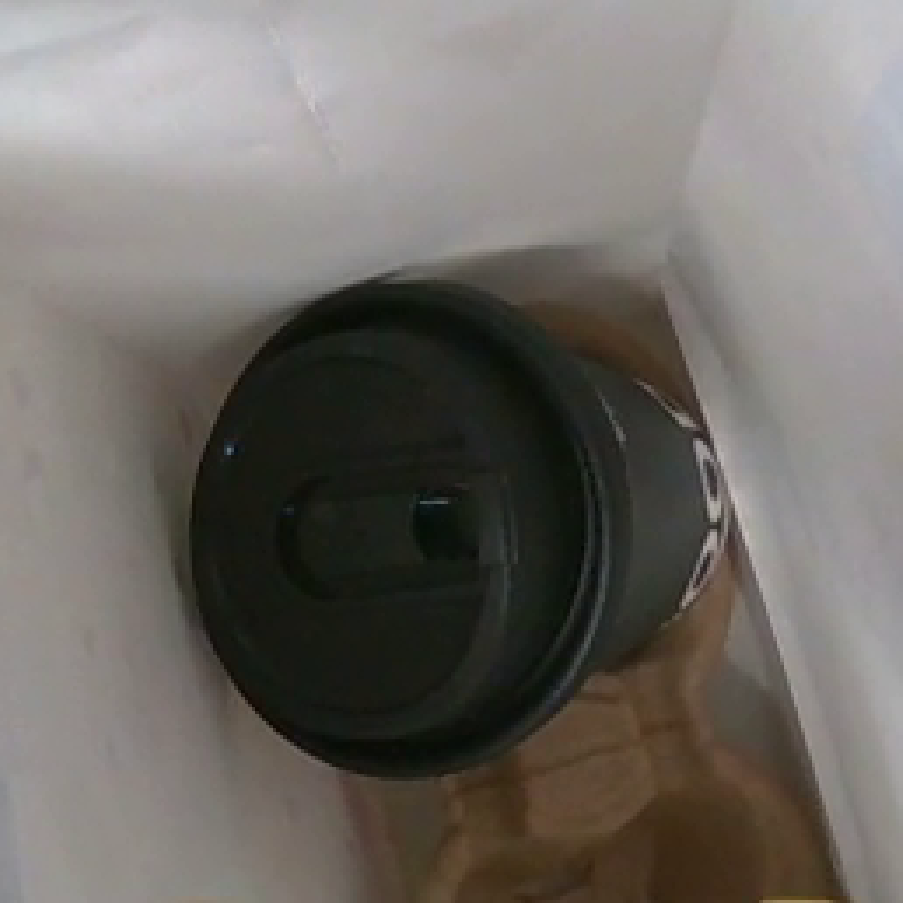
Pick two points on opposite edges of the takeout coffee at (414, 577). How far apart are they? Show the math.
True span ≈ 8.3 cm
Opposite edges: (312, 749), (556, 340)
Apparent span = √((556 − 312)² + (749 − 340)²) = 476 px
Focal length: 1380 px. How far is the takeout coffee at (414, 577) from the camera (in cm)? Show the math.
Depth = focal length × true span ÷ apparent span = 1380 × 8.3 ÷ 476 = 24.1 cm
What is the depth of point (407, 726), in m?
0.233
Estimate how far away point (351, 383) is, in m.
0.232
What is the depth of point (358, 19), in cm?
15.3
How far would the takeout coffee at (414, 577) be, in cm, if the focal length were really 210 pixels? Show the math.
Depth = focal length × true span ÷ apparent span = 210 × 8.3 ÷ 476 = 3.7 cm
